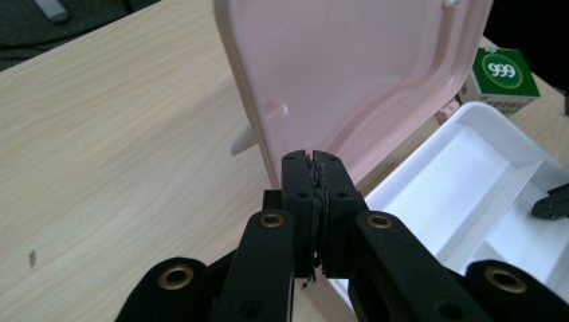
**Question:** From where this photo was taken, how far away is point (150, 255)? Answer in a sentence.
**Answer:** Measured from the camera, point (150, 255) is 0.289 m away.

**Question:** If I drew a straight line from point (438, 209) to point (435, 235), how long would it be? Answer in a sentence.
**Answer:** The real-world distance between point (438, 209) and point (435, 235) is approximately 0.022 m.

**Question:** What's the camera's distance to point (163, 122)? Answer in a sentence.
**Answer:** Point (163, 122) has a depth from the camera of 0.347 m.

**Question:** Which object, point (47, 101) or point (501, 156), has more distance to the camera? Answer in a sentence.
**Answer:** Comparing point (47, 101) with point (501, 156), the object at greater depth is point (47, 101).

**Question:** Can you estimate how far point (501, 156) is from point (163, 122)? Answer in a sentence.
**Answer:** The segment joining point (163, 122) and point (501, 156) has a length of 0.357 m.

